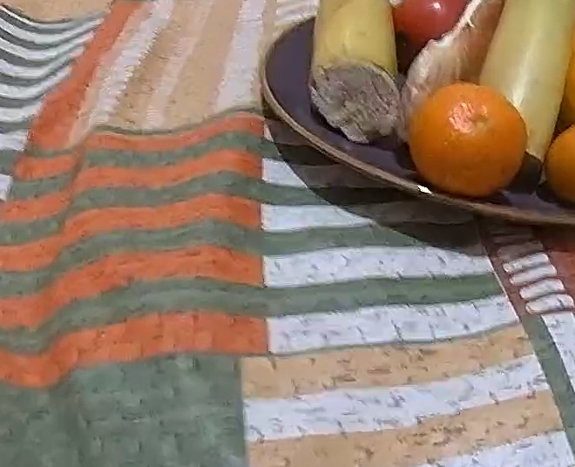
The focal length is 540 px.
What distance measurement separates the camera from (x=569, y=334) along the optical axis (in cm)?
14.2

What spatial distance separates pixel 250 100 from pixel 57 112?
0.317ft

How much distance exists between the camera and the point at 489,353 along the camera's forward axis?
0.144m

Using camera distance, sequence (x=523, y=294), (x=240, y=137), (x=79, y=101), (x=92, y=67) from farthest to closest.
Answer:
(x=92, y=67), (x=79, y=101), (x=240, y=137), (x=523, y=294)

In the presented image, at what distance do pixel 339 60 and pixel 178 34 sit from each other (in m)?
0.167

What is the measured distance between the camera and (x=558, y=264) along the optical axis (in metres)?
0.165

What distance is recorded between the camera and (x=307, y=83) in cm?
22.2

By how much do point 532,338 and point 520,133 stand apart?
2.54 inches

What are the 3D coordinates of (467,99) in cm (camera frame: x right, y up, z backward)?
(5.2, 4.3, -15.5)

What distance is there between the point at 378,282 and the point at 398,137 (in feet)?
0.202

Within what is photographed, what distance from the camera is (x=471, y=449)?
0.123 m

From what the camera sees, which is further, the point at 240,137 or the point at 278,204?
the point at 240,137

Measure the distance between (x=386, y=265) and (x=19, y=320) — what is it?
127mm

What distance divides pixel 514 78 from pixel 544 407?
12.1cm

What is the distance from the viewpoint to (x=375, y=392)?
0.453 feet

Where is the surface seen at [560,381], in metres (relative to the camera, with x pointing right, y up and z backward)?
(0.076, -0.040, -0.131)

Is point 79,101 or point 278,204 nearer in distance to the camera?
point 278,204

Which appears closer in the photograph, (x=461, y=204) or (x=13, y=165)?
(x=461, y=204)

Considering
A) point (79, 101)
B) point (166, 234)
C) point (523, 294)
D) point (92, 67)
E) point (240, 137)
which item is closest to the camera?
point (523, 294)

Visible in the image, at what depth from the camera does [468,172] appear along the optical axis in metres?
0.155

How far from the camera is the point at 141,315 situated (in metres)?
0.158

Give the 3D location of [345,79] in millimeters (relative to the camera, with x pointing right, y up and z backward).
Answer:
(18, 57, -193)

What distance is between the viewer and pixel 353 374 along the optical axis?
0.142 metres
